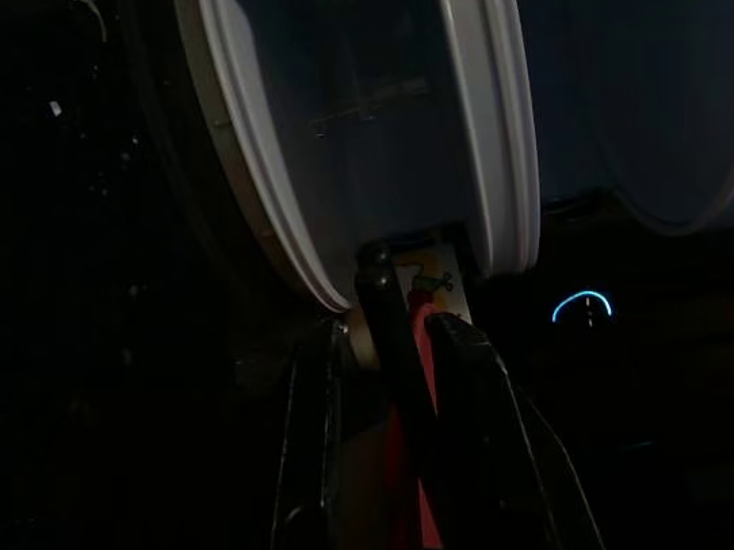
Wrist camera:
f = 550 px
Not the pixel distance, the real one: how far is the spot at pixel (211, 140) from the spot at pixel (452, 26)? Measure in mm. 126 mm.
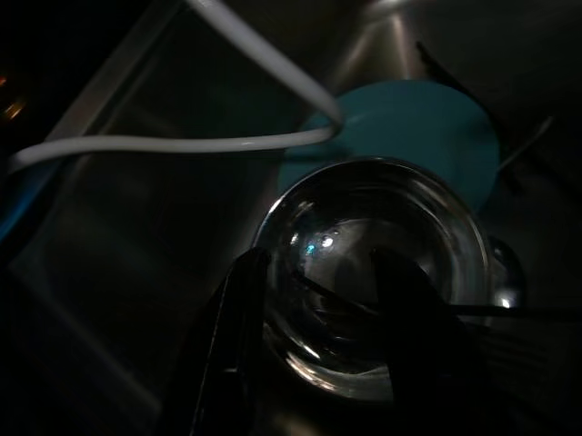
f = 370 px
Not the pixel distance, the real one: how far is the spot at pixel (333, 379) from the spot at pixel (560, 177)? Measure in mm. 263 mm.
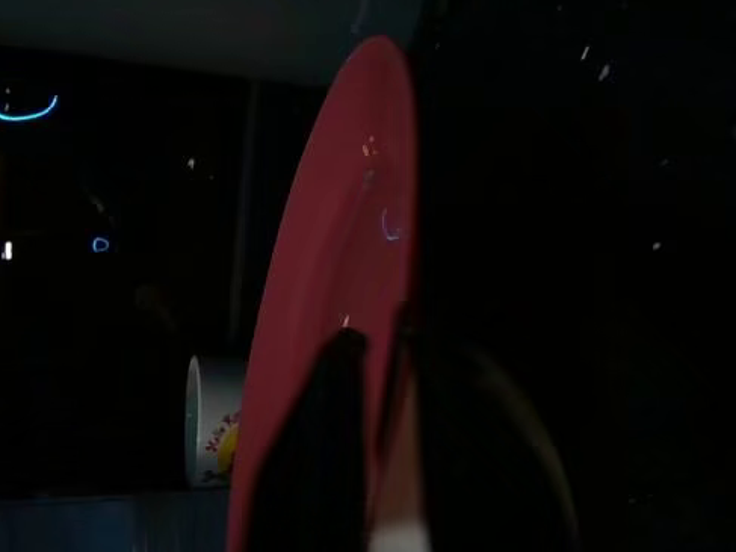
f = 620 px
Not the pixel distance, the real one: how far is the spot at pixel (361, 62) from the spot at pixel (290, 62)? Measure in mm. 116 mm.
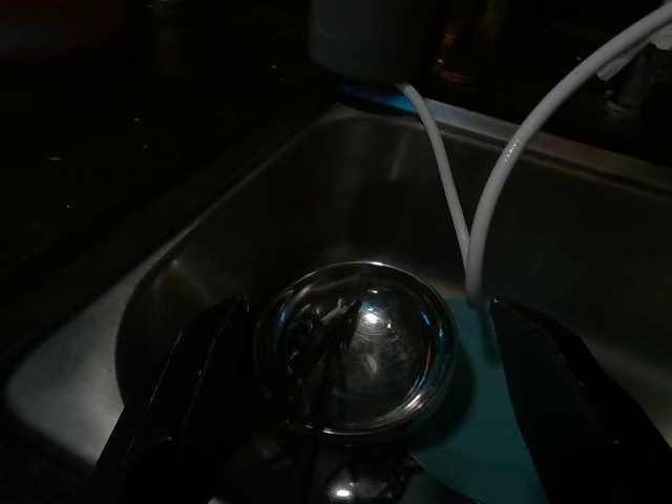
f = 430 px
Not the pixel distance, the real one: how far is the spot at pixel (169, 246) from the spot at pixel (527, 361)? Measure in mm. 221 mm.
